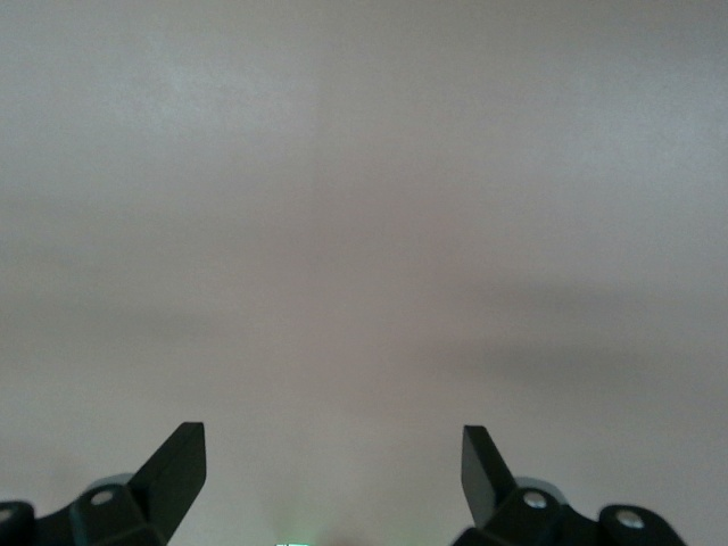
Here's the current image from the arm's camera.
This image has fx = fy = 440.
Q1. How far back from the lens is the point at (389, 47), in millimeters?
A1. The camera is 487 mm from the point at (389, 47).

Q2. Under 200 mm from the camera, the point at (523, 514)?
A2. yes

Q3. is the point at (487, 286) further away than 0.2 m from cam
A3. yes

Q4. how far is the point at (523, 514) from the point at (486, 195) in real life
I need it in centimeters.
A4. Looks like 45.8 cm.

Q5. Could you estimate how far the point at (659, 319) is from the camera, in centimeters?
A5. Around 54.4 cm.

